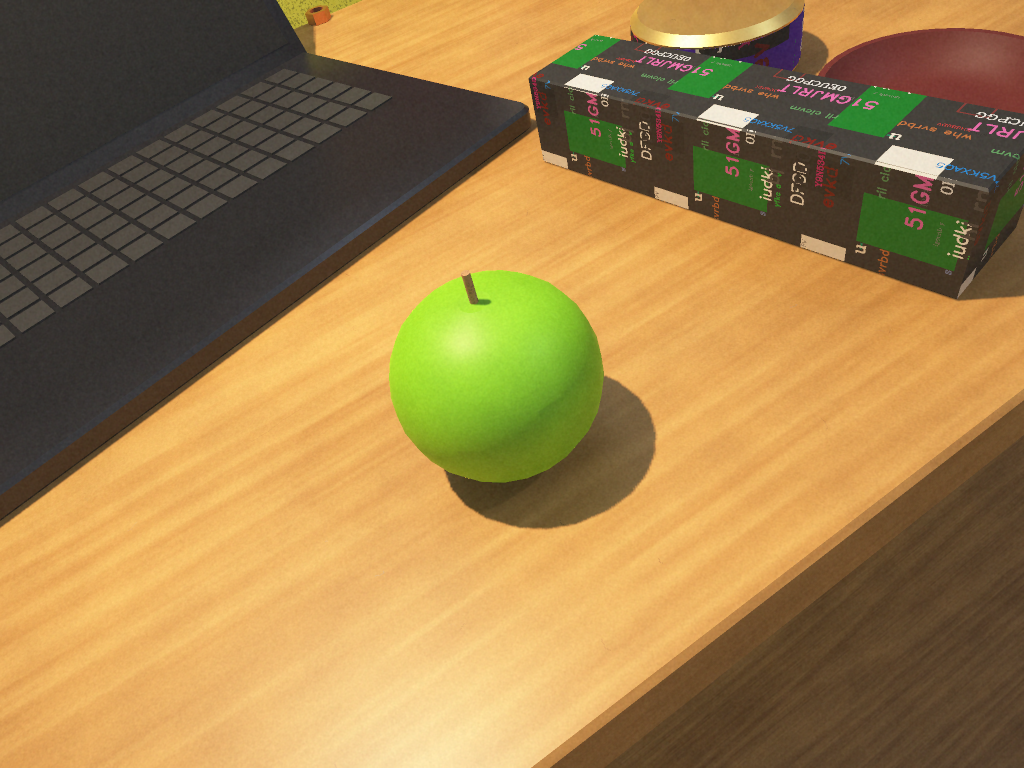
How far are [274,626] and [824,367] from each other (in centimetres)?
18.9

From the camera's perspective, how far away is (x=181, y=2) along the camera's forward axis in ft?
1.488

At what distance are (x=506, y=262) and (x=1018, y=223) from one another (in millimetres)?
192

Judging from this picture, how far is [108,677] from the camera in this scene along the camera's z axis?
21.6cm

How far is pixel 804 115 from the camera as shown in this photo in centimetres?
26.9

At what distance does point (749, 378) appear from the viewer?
24.6cm

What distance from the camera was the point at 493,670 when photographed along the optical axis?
7.67 inches

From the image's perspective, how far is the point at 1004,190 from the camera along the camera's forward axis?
23.4 cm

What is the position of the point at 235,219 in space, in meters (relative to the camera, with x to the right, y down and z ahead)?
(-0.135, -0.080, 0.363)

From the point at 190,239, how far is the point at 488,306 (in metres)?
0.219

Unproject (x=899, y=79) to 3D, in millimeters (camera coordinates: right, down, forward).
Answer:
(179, -141, 344)

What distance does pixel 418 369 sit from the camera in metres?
0.203

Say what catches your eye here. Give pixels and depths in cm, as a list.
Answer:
- laptop [186, 199]: 38.5 cm
- nut [318, 15]: 56.6 cm

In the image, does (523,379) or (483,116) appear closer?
(523,379)

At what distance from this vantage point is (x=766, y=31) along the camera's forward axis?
0.346 meters

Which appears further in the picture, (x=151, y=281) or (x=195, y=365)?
(x=151, y=281)

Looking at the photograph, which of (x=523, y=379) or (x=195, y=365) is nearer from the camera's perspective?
(x=523, y=379)

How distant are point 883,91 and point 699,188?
0.072 m
